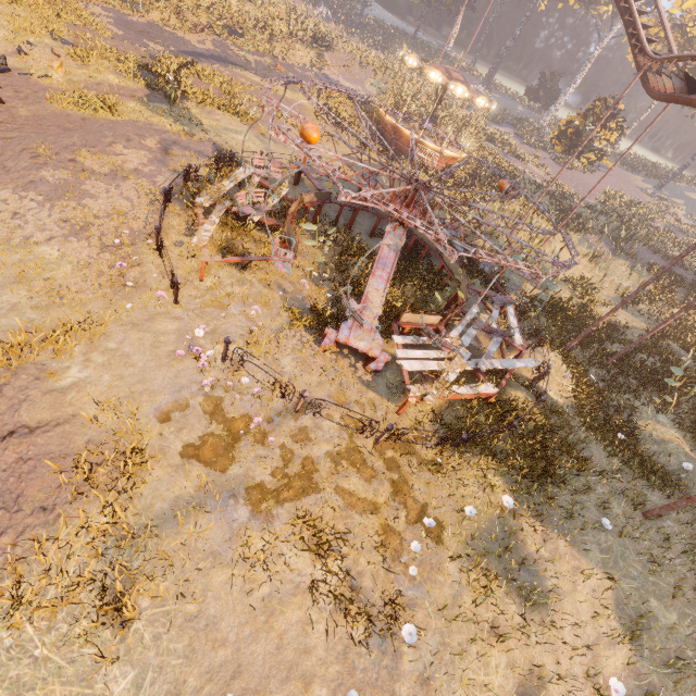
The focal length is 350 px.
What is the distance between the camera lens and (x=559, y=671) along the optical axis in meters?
6.21

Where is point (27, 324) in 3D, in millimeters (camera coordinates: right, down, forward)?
(-6140, -448, 6672)

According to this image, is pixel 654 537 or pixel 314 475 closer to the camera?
pixel 314 475

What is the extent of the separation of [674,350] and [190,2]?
41194 millimetres

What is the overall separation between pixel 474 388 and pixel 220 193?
965cm

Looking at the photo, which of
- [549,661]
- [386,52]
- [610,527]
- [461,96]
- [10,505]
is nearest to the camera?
[10,505]

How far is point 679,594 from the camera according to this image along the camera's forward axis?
7.48 metres

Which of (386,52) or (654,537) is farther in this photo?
(386,52)

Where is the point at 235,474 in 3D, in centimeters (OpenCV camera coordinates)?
(-205, 231, 634)

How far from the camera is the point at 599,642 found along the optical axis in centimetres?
669

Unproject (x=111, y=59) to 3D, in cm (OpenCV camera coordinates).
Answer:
(-1092, -1333, 1606)

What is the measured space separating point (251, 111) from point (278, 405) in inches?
684

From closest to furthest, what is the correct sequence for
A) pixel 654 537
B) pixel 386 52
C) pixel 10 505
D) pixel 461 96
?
pixel 10 505
pixel 654 537
pixel 461 96
pixel 386 52

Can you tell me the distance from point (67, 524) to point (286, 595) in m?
3.48

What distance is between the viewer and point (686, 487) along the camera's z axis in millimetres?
11062

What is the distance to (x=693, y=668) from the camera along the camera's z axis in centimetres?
677

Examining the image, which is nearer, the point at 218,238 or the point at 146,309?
the point at 146,309

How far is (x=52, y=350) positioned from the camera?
21.3ft

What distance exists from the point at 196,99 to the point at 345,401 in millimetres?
17607

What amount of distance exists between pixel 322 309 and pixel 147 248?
4.91 meters

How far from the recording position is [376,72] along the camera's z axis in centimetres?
3962

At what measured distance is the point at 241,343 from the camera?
27.5 ft

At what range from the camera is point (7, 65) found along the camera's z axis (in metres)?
13.0
